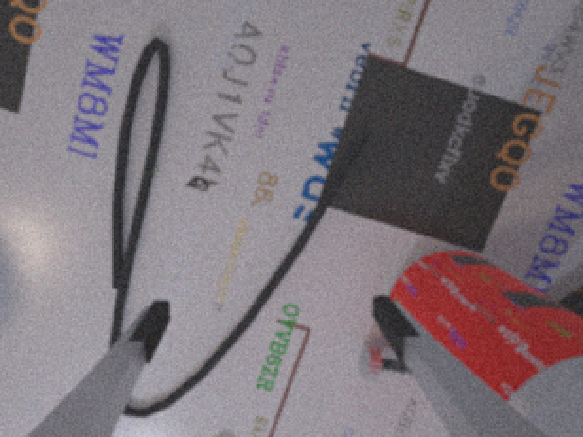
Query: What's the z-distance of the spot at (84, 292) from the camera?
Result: 252 mm
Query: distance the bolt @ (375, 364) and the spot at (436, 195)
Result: 96 mm
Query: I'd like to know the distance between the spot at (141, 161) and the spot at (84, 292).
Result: 82 mm
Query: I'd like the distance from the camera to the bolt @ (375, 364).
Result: 256 mm
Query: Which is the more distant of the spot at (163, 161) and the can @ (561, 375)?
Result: the spot at (163, 161)
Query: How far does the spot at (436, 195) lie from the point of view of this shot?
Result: 258 mm
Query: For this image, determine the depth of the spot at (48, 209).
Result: 241 mm
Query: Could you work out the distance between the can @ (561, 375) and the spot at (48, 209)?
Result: 238 mm
